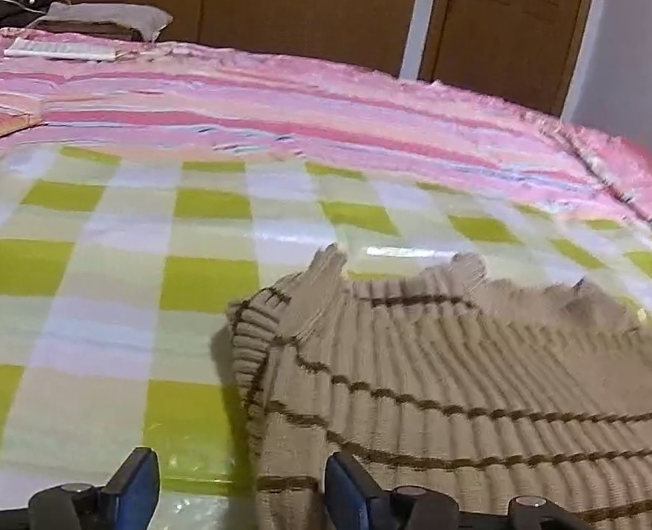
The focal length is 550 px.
(1) Camera-to-point at <246, 186> range? I need it in centimetres. Digits only.
Solution: 45.3
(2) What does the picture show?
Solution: A ribbed knit garment lies on a checked sheet over a bed with a striped cover, with dark gripper parts at the bottom edge.
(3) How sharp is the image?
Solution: Somewhat soft and grainy
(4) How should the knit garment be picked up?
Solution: Pinch a raised fold gently and lift slowly so the knit doesn't snag or stretch.
(5) Tell me: the point at <149, 258> or the pink striped bedspread at pixel <235, 101>, which is nearer the camera?
Solution: point at <149, 258>
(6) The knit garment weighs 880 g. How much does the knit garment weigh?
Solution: 880 g
